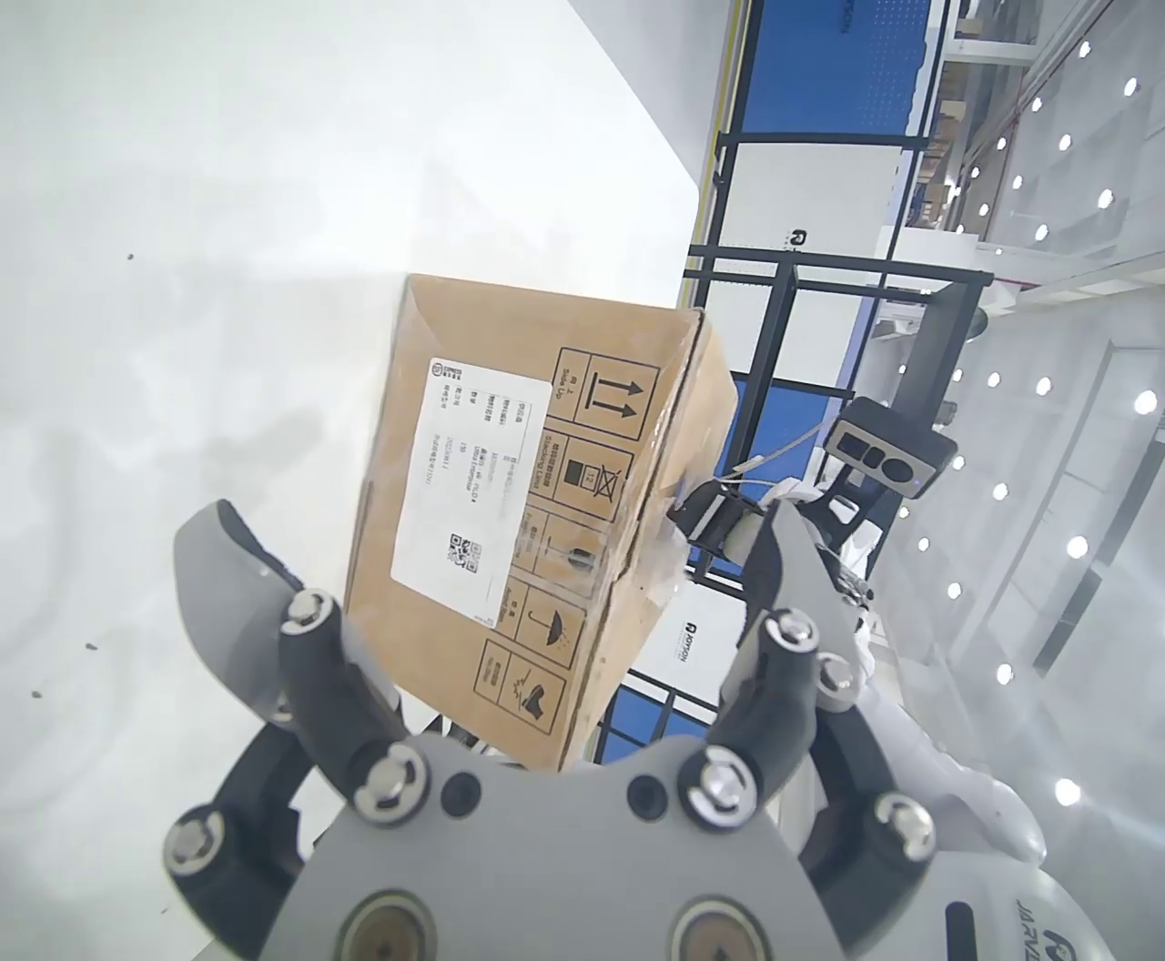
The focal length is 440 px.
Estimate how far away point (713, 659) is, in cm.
346.2
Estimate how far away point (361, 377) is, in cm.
22.3
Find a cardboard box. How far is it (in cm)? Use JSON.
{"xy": [520, 559], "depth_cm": 21.5}
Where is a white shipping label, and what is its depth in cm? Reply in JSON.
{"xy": [479, 425], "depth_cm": 21.3}
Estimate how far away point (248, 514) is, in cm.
19.5
